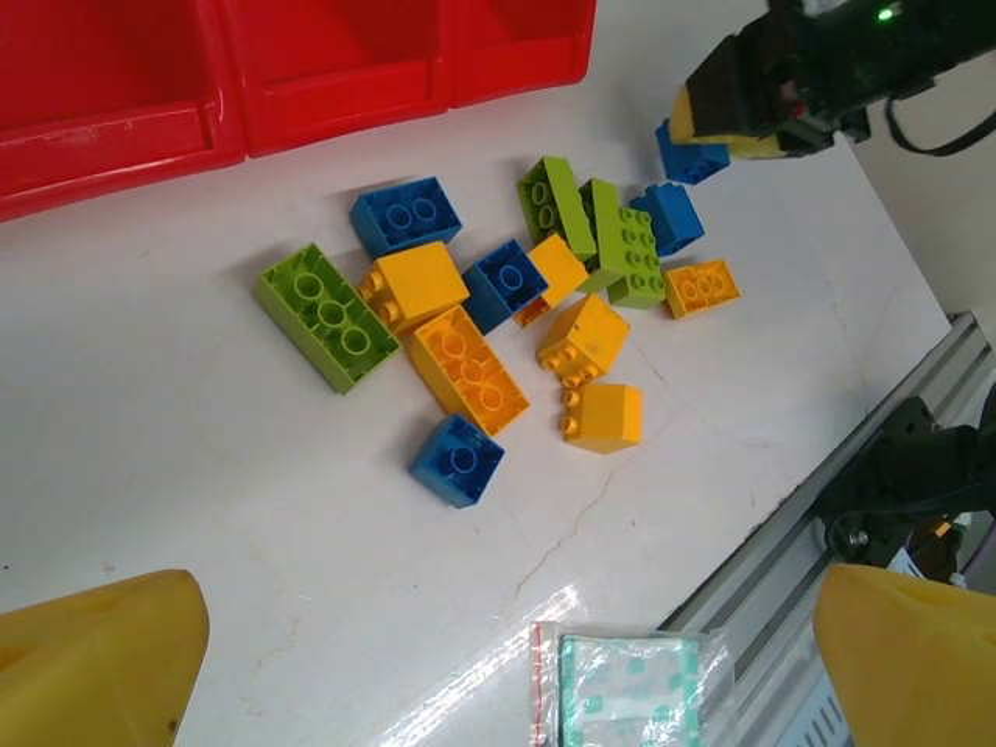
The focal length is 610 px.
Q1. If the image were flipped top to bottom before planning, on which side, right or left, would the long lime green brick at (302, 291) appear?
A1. left

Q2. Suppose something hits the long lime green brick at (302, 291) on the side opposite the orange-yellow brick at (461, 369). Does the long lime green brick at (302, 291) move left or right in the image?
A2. right

